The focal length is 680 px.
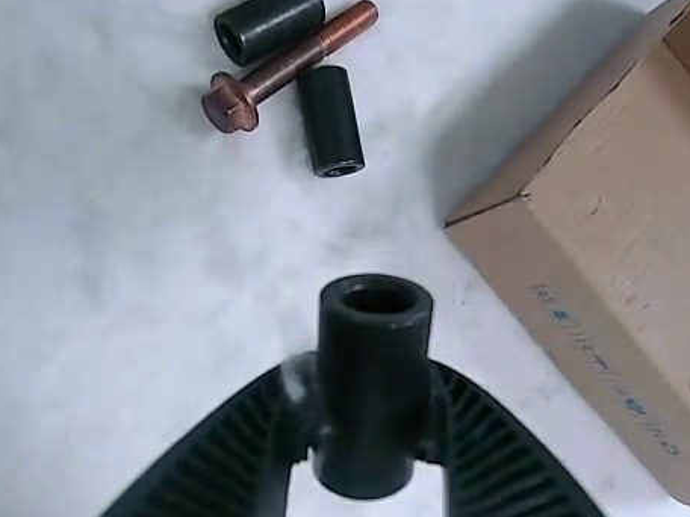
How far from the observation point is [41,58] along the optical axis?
218 mm

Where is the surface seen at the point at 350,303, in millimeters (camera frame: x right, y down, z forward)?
(1, 8, 124)

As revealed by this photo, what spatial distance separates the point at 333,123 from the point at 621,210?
0.12m

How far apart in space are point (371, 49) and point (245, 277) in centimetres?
9.7

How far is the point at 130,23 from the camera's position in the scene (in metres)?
0.23

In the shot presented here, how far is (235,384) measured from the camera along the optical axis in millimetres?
211

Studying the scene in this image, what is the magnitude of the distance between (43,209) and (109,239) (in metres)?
0.02

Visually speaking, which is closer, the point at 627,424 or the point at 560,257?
the point at 560,257

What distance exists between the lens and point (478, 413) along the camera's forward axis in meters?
0.11

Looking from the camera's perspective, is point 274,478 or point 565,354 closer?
point 274,478

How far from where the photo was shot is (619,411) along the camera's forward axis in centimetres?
23.4

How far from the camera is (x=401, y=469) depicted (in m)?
0.12

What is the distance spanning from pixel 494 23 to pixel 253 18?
4.03 inches

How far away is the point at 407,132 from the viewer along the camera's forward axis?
24.9cm

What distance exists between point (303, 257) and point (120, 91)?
0.249ft

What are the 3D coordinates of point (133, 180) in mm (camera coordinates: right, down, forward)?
(-64, -24, 216)

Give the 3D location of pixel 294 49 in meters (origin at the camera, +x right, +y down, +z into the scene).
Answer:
(-0.016, -0.068, 0.230)

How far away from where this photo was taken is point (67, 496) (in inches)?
7.48

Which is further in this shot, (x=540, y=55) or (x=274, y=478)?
(x=540, y=55)

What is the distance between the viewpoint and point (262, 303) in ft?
0.72

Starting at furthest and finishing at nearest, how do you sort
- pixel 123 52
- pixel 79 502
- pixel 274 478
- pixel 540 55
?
pixel 540 55 > pixel 123 52 > pixel 79 502 > pixel 274 478

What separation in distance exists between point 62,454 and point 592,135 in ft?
0.71

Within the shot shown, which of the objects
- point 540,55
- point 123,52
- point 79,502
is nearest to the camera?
point 79,502
